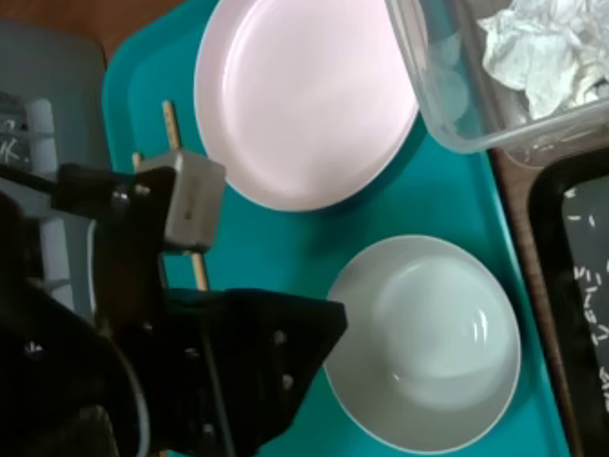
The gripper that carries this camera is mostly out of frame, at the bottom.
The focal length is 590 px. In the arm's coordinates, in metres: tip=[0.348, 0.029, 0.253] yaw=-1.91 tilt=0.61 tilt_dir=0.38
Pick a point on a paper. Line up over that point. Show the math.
Paper: pixel (589, 37)
Going straight down, the gripper lands at: (590, 297)
Offset right in the picture ≈ 0.004 m
Offset up in the picture ≈ 0.135 m
Picture right, in the arm's axes = (cos(yaw), sin(yaw)) = (cos(-1.91), sin(-1.91)) = (-0.333, -0.943)
Picture up, in the arm's axes = (-sin(yaw), cos(yaw)) = (0.943, -0.333)
Move = offset right · picture right + offset up · picture up = 0.004 · (-0.333, -0.943) + 0.135 · (0.943, -0.333) = (0.126, -0.049) m
New position = tip + move = (0.348, 0.029) + (0.126, -0.049) = (0.474, -0.020) m
Distance to move = √(0.126² + (-0.049)²) = 0.135 m
Already lined up (within 0.02 m)? 0.135 ≥ 0.02, so no
